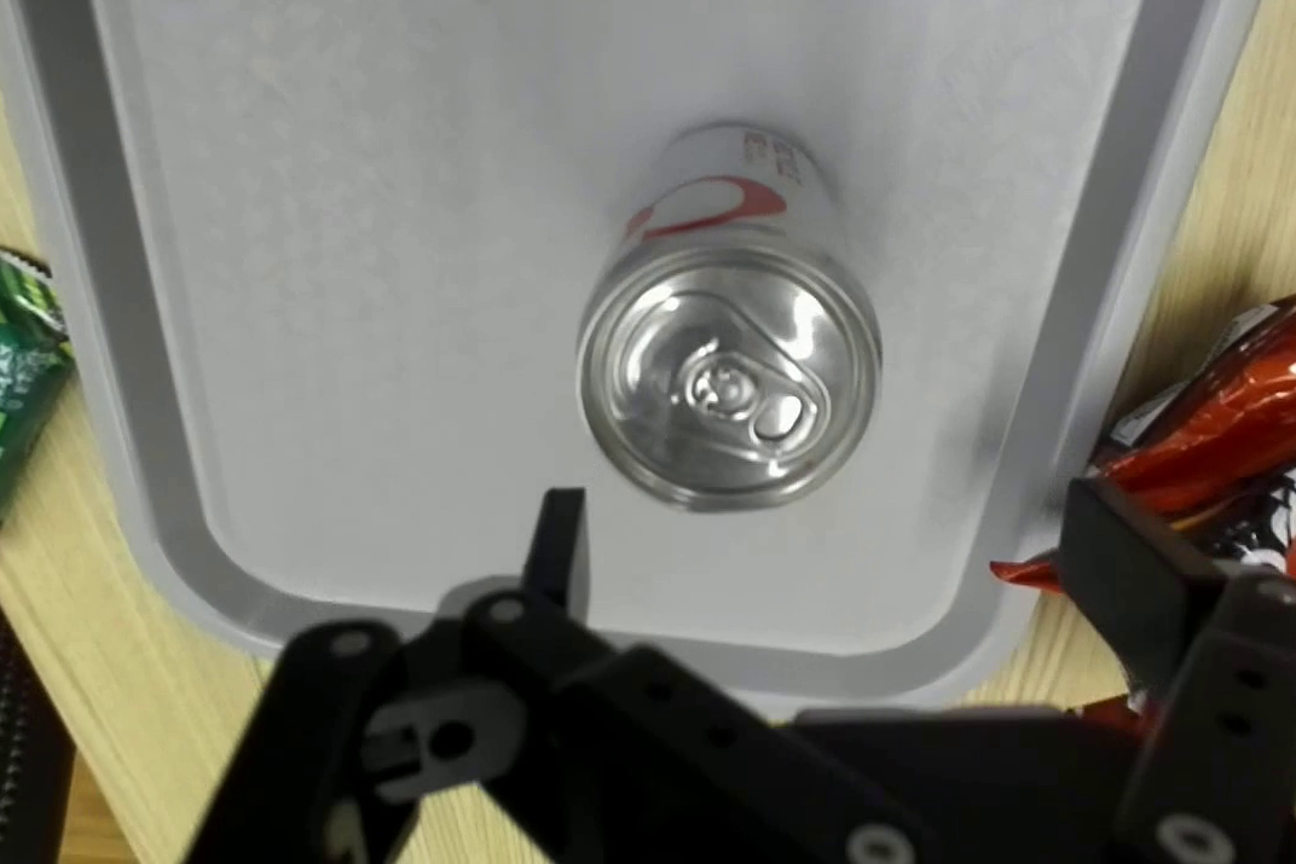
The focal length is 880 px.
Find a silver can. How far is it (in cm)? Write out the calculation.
Position in the image: (729, 348)
Edge pixels: (608, 263), (876, 391)
Span in the image = √((876 - 608)² + (391 - 263)²) = 297 px
True span ≈ 5.3 cm
Distance = focal length · true span / span in the image = 880 · 5.3 / 297 = 15.7 cm
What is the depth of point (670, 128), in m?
0.237
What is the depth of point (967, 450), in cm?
27.9
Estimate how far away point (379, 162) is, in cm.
24.7
